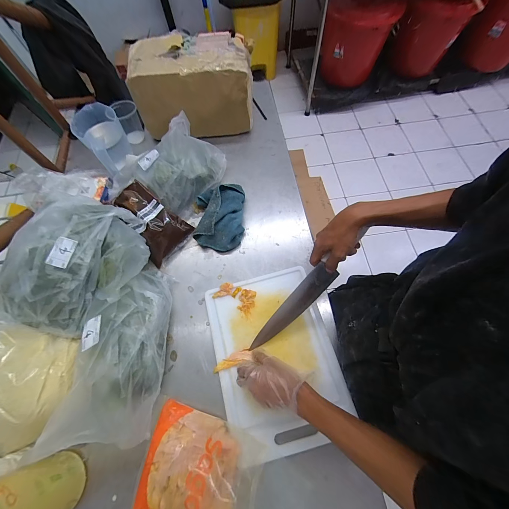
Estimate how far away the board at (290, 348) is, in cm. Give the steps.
Edge pixels: (245, 281), (303, 451)
Actual span ≈ 38.6 cm
Apparent span = √((303 − 245)² + (451 − 281)²) = 180 px
Focal length ≈ 250 px
Distance from the camera = focal length × actual span / apparent span = 250 × 38.6 / 180 = 53.6 cm
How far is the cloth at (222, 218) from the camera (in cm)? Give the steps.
Edge pixels: (221, 184), (221, 252)
Actual span ≈ 18.2 cm
Apparent span = 252 − 184 = 68 px
Distance from the camera = focal length × actual span / apparent span = 250 × 18.2 / 68 = 66.9 cm
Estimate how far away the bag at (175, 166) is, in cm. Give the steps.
Edge pixels: (214, 145), (162, 204)
Actual span ≈ 22.3 cm
Apparent span = √((214 − 162)² + (204 − 145)²) = 79 px
Distance from the camera = focal length × actual span / apparent span = 250 × 22.3 / 79 = 70.6 cm
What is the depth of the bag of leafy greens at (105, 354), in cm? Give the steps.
Edge pixels: (169, 277), (23, 464)
Actual span ≈ 48.4 cm
Apparent span = √((169 − 23)² + (464 − 277)²) = 237 px
Distance from the camera = focal length × actual span / apparent span = 250 × 48.4 / 237 = 51.1 cm
